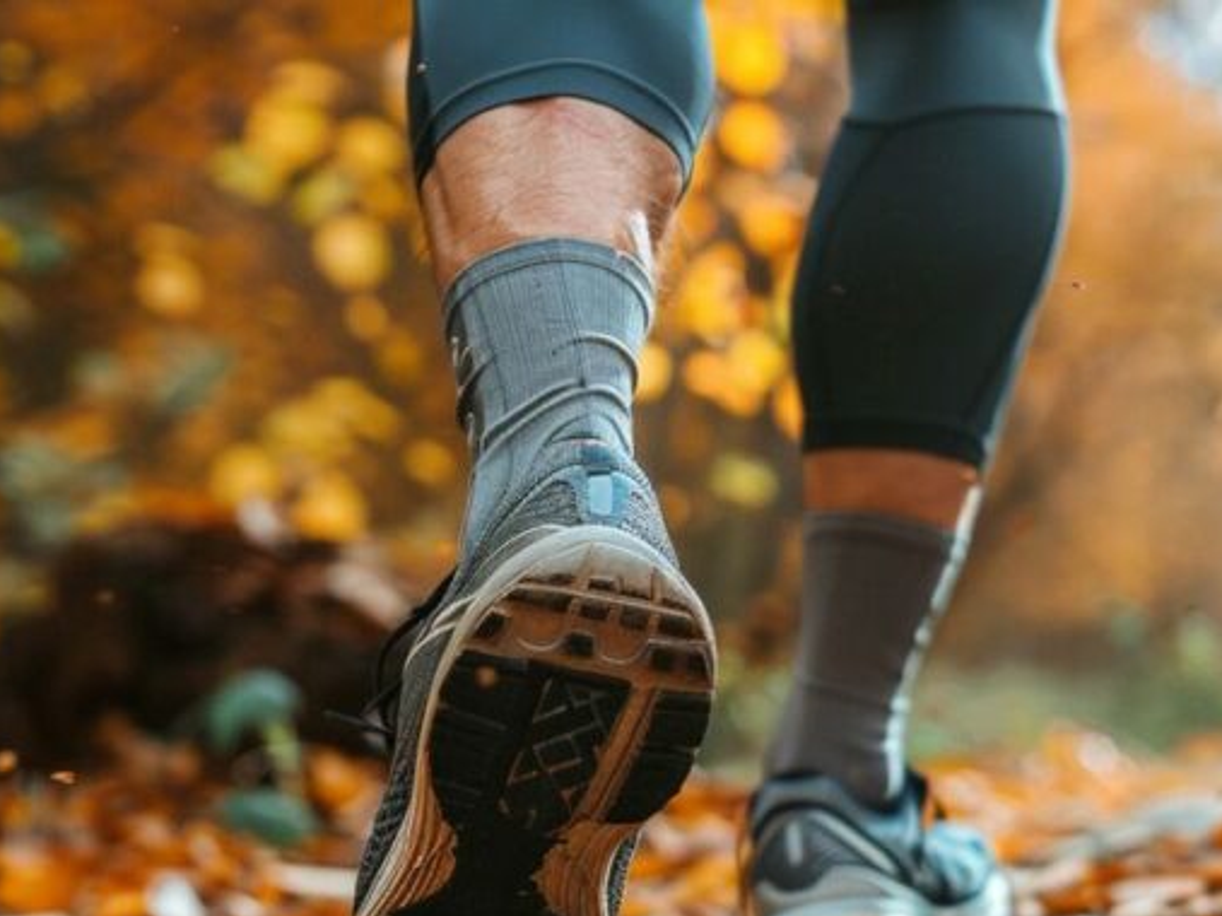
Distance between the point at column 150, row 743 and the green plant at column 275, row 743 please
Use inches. approx. 21.2 in
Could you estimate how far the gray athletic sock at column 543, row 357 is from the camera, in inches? approx. 47.5 in
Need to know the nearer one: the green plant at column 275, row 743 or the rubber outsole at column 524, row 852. the rubber outsole
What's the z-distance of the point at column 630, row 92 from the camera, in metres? approx. 1.268 m
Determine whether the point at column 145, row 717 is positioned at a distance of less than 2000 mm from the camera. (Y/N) N
